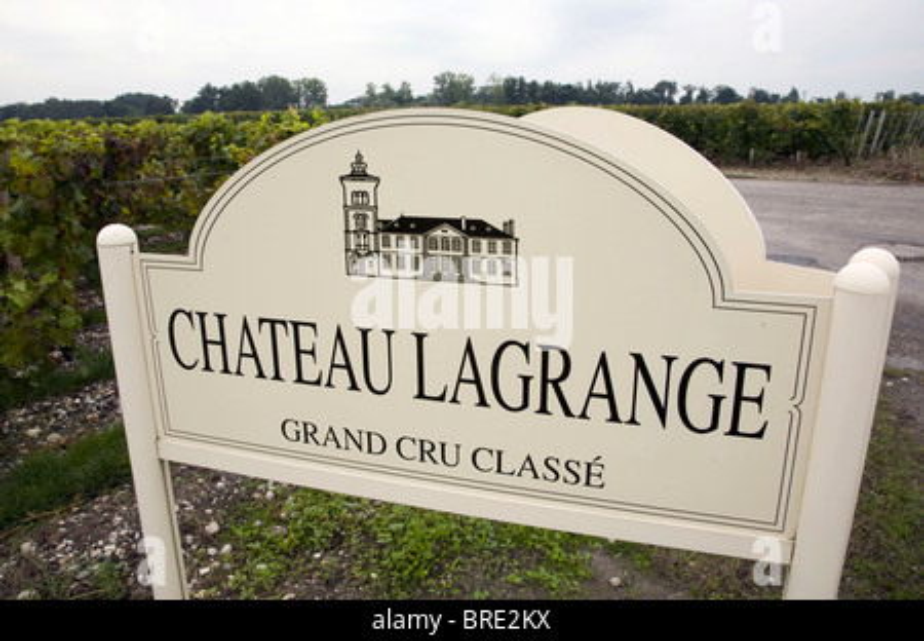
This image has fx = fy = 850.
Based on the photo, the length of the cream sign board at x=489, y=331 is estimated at 1.5 m.
